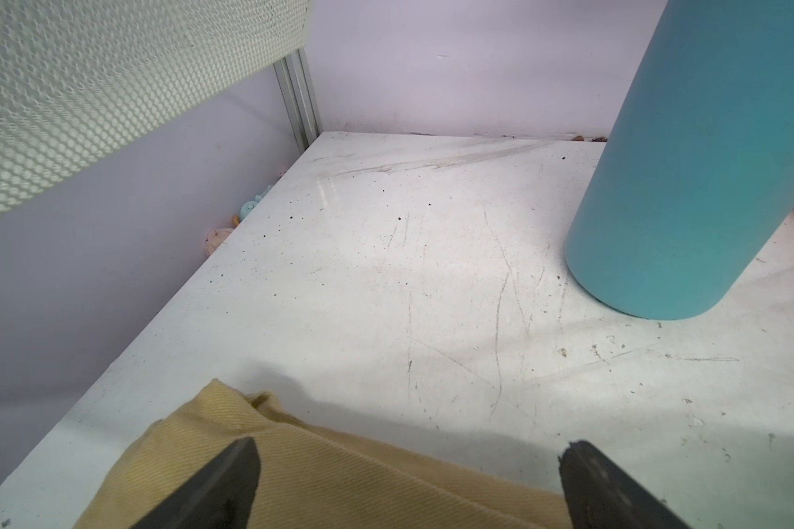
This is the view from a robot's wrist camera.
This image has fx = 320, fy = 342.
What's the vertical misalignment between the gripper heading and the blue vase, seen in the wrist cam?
0.093 m up.
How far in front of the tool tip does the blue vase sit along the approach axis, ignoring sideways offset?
0.087 m.
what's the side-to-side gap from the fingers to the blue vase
0.138 m to the right.
